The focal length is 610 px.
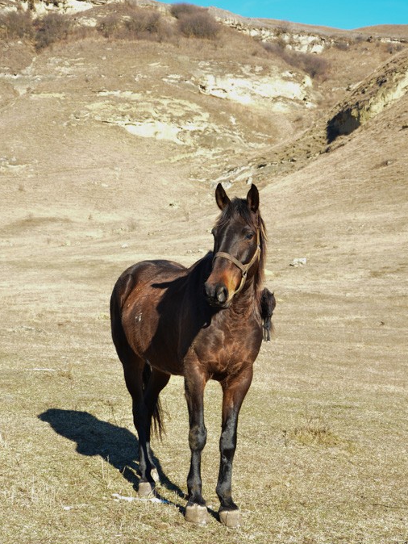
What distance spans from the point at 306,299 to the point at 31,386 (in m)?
18.9

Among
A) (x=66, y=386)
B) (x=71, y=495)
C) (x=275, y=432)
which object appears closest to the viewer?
(x=71, y=495)

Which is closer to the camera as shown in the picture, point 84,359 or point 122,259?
point 84,359

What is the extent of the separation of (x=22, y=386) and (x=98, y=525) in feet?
20.2

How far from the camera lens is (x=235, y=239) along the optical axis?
243 inches

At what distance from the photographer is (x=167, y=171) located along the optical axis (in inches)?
2991

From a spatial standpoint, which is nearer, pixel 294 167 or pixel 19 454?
pixel 19 454

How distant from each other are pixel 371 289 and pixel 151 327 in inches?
966

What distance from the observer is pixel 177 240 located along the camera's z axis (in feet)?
152

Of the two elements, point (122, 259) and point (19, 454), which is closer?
point (19, 454)

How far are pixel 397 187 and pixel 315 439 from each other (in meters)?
44.3

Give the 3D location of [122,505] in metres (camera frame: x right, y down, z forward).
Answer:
(-0.89, 2.55, 6.64)

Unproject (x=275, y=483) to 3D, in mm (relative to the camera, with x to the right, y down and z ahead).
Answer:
(890, 2631, 7609)

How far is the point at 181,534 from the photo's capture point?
19.7 feet

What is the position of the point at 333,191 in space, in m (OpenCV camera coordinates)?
(11.43, -7.08, 54.28)

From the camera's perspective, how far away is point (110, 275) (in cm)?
3597

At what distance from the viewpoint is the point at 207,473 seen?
7.84 metres

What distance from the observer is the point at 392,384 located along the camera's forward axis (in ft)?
49.5

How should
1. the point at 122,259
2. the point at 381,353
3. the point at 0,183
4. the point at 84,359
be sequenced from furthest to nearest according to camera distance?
the point at 0,183 > the point at 122,259 > the point at 381,353 > the point at 84,359

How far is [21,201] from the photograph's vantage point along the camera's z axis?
62146mm

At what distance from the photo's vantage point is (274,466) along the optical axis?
26.9 feet

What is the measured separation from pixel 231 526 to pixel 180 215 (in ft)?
181

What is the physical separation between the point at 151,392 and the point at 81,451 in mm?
1264
